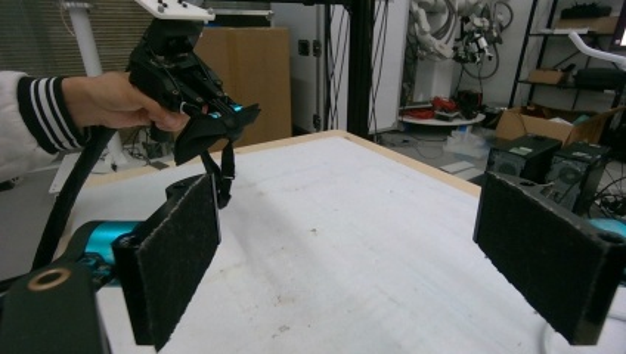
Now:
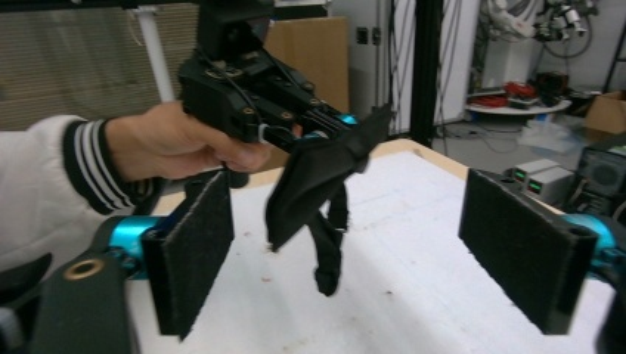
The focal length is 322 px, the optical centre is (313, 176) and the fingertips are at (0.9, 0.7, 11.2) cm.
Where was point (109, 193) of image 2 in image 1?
[60, 136]
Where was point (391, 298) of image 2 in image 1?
[316, 233]
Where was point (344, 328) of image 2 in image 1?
[274, 254]
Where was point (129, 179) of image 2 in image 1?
[78, 125]
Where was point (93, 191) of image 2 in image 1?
[45, 132]
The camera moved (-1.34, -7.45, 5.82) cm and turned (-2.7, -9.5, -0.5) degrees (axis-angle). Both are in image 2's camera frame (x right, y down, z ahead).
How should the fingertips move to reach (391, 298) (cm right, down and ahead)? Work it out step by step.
In image 1: (316, 233)
Lens distortion: small
Without the rotation = (316, 233) rotated by (2.7, 9.5, 0.5) degrees = (369, 218)
Parallax in y = 218 - 298 = -80 px
Pixels from centre = 218 - 176 = 42 px
Depth = (focal length * move down - pixels from centre * move ahead) / parallax = (322 * (-7.45) - 42 * 5.82) / (-80) = (-2398.9 - 244.44) / (-80) = -2643.34 / (-80) = 33.0 cm
Right of the camera ~ 8.1 cm
Down from the camera ~ 12.7 cm
From the fingertips = (right, down, depth) - fingertips = (8.1, 12.7, 33.0) - (0.9, 0.7, 11.2) = (7.2, 12.0, 21.8) cm
If I closed now, would that point be between the fingertips? no
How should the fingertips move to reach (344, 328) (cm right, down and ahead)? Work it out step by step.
In image 1: (274, 254)
Lens distortion: small
Without the rotation = (274, 254) rotated by (2.7, 9.5, 0.5) degrees = (327, 238)
Parallax in y = 238 - 328 = -90 px
Pixels from centre = 238 - 176 = 62 px
Depth = (focal length * move down - pixels from centre * move ahead) / parallax = (322 * (-7.45) - 62 * 5.82) / (-90) = (-2398.9 - 360.84) / (-90) = -2759.74 / (-90) = 30.7 cm
Right of the camera = (x - centre x) * depth / focal length = (344 - 313) * 30.7 / 322 = 3.0 cm
Down from the camera = (y - centre y) * depth / focal length = (328 - 176) * 30.7 / 322 = 14.5 cm
From the fingertips = (right, down, depth) - fingertips = (3.0, 14.5, 30.7) - (0.9, 0.7, 11.2) = (2.1, 13.8, 19.5) cm
If I closed now, would that point be between the fingertips? no
